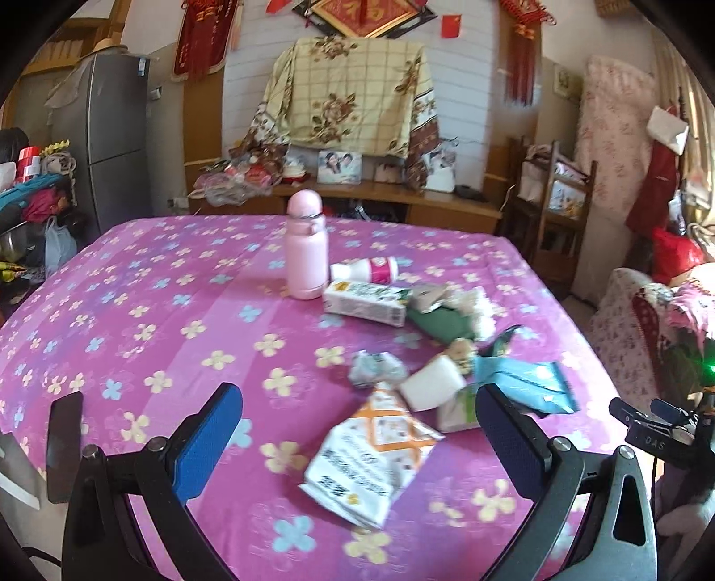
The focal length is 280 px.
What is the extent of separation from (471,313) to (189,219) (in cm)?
91.7

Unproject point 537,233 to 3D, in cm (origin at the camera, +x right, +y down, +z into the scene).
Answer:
(98.4, -39.7, 121.9)

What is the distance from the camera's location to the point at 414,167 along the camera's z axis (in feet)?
4.56

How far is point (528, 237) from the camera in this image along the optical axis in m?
1.29

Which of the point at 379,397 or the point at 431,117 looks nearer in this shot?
the point at 379,397

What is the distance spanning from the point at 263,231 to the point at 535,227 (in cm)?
136.2

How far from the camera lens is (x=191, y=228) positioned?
719mm

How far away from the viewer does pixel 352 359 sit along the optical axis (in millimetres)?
341

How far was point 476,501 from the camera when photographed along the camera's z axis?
191 mm

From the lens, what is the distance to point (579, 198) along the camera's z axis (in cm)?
110.2

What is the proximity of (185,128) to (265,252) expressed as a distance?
169.5 centimetres

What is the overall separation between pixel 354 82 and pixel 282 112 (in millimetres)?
446

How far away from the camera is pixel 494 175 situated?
1514 mm

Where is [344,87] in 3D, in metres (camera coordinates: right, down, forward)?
(-0.070, -1.233, 1.181)

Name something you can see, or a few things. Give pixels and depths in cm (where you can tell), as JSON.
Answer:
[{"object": "small yoghurt bottle", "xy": [367, 271], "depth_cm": 45.7}, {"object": "fridge", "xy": [112, 134]}, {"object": "pink flowered tablecloth", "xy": [148, 286], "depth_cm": 44.5}, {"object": "white tissue roll", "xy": [431, 380], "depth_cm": 26.5}, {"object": "green bag", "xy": [440, 324], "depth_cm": 35.8}, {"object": "blue packet", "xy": [523, 380], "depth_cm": 24.4}]

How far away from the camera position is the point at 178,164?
150.2 centimetres

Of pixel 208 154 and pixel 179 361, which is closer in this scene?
pixel 179 361

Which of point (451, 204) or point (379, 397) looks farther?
point (451, 204)
